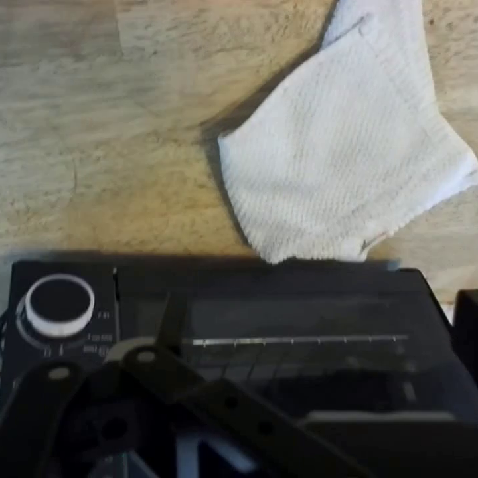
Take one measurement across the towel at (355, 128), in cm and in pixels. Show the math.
Real size ≈ 16.6 cm
Opposite edges: (222, 176), (436, 100)
Size in the image = √((436 - 222)² + (176 - 100)²) = 227 px
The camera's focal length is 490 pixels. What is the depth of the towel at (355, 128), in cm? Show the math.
Distance = focal length × real size / size in the image = 490 × 16.6 / 227 = 35.8 cm
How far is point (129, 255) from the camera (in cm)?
39.8
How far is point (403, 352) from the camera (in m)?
0.397
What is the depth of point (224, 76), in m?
0.311
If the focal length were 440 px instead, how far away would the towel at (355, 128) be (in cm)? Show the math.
Distance = focal length × real size / size in the image = 440 × 16.6 / 227 = 32.2 cm
